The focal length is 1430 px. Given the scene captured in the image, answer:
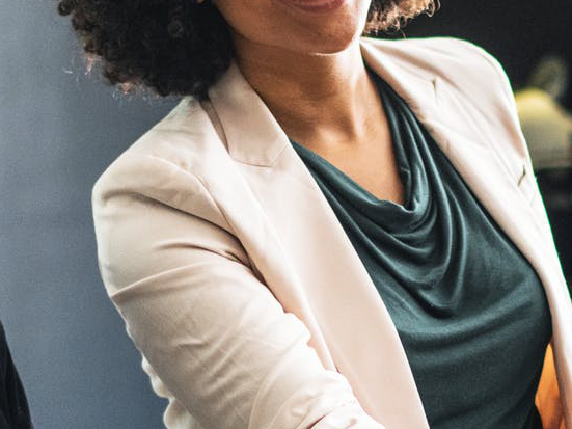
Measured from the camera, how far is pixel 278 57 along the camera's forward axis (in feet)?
5.49

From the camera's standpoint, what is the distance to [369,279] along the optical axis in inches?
60.7

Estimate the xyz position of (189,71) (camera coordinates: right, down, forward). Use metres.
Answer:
(-0.11, -0.17, 1.71)

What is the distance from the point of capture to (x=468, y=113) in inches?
69.8

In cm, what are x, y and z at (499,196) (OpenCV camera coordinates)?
(25, -2, 167)

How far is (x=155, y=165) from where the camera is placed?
1.53 metres

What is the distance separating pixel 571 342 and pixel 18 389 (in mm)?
632

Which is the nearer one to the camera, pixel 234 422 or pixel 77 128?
pixel 234 422

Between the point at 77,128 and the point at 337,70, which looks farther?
the point at 77,128

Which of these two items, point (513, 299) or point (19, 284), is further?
point (19, 284)

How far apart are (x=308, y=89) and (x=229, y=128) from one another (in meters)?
0.11

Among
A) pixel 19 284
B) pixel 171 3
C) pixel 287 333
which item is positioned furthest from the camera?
pixel 19 284

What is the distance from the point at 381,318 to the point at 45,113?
1497mm

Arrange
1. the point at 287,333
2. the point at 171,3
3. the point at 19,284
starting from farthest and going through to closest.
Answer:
the point at 19,284 > the point at 171,3 > the point at 287,333

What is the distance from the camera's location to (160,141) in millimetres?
1575

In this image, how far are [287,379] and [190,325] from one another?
0.12 metres

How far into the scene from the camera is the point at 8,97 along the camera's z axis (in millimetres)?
2836

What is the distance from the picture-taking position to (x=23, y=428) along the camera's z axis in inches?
63.3

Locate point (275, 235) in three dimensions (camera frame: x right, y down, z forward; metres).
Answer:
(-0.01, 0.02, 1.53)

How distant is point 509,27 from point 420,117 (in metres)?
1.81

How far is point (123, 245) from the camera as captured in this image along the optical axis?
1.51 metres

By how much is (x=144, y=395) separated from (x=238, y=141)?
1.43 m

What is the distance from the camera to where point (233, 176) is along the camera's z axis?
60.7 inches
